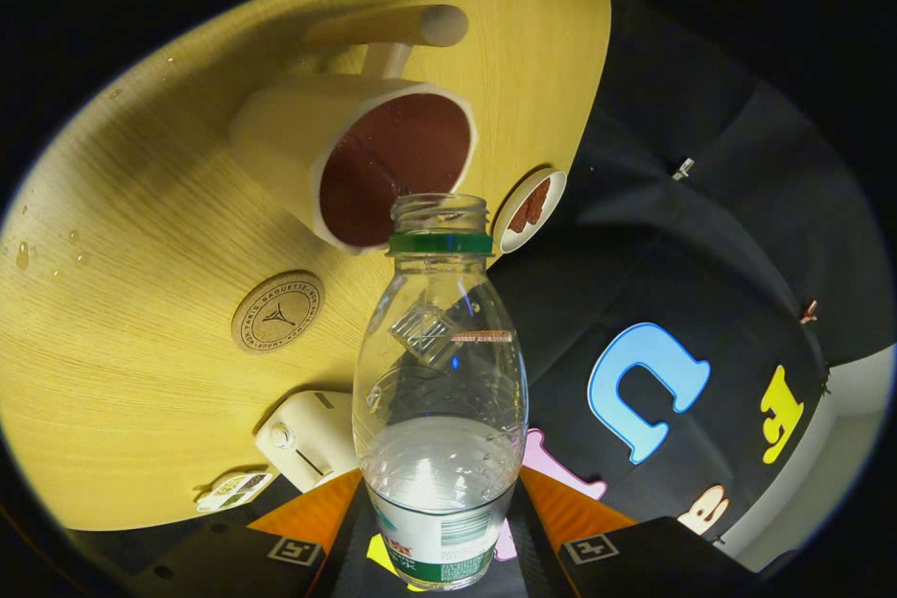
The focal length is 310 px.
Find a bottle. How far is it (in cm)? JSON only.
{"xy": [441, 396], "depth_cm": 8.8}
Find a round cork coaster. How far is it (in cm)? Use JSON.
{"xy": [279, 308], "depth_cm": 24.7}
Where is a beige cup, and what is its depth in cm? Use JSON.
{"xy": [322, 156], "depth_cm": 7.7}
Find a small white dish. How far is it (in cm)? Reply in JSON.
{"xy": [506, 233], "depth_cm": 54.9}
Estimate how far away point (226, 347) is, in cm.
22.3
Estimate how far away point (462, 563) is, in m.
0.10
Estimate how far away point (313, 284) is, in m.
0.27
